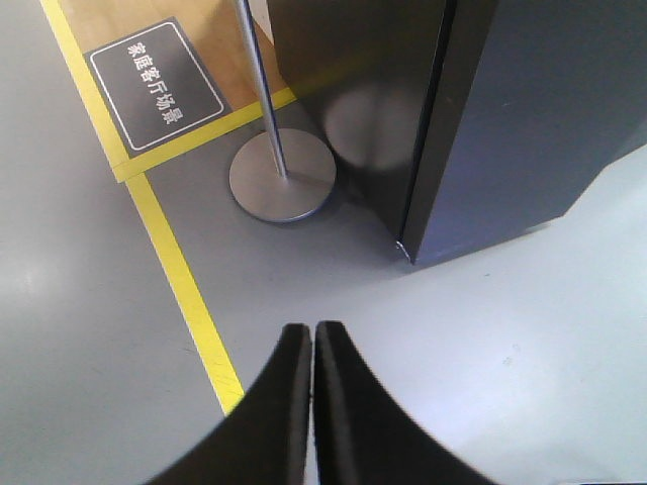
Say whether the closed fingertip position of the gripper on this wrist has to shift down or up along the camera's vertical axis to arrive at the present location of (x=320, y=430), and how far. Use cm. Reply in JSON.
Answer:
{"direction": "down", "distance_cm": 2.6}

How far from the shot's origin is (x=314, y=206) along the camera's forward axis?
1186 millimetres

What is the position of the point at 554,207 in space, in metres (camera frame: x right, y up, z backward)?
(0.549, 0.037, -1.122)

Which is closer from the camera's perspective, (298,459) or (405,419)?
(405,419)

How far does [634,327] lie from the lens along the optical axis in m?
1.037

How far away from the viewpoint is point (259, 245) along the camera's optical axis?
118.9cm

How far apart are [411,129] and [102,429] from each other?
2.884 feet

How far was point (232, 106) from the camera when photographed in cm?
137.6

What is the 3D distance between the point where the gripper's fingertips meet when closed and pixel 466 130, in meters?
0.613

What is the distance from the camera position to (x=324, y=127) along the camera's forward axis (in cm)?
123.4

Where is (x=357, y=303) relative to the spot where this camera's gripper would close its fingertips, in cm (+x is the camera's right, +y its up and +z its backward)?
(10.5, -14.9, -99.1)

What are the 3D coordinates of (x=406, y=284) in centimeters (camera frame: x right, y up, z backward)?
(21.8, -13.7, -111.9)

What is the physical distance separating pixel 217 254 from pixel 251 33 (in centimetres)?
56.9

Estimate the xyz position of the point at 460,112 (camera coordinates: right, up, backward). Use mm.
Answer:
(191, 142, -634)

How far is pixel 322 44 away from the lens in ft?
3.106

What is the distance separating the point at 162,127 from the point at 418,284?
2.631ft

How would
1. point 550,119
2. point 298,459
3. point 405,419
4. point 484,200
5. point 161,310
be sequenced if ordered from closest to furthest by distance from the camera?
point 405,419
point 298,459
point 550,119
point 484,200
point 161,310

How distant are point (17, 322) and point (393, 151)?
0.956 m

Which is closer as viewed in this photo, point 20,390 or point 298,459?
point 298,459

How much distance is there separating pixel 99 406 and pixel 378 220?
742 mm

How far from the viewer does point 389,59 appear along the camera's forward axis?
723 millimetres

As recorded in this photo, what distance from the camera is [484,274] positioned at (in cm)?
111.3

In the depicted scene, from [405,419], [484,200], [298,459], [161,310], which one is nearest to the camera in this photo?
[405,419]

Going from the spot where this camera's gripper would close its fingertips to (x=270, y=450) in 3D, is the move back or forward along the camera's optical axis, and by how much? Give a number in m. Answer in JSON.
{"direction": "back", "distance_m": 0.058}

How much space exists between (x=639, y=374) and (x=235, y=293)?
0.857 meters

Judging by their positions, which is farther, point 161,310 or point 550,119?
point 161,310

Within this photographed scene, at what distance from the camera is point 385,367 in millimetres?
1051
